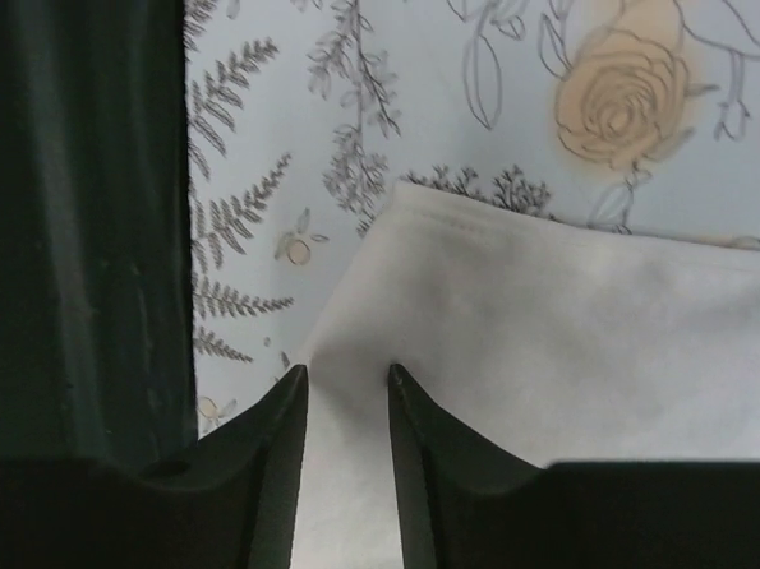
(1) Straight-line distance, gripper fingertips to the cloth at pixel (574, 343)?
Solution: roughly 6.3 centimeters
